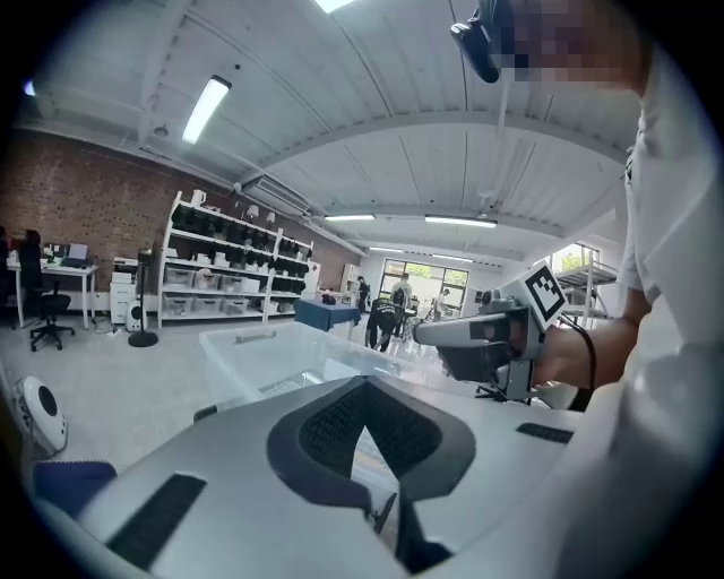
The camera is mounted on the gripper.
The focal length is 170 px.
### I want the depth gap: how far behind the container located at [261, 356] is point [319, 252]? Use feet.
15.1

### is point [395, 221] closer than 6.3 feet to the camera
No.

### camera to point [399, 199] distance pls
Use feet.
9.9

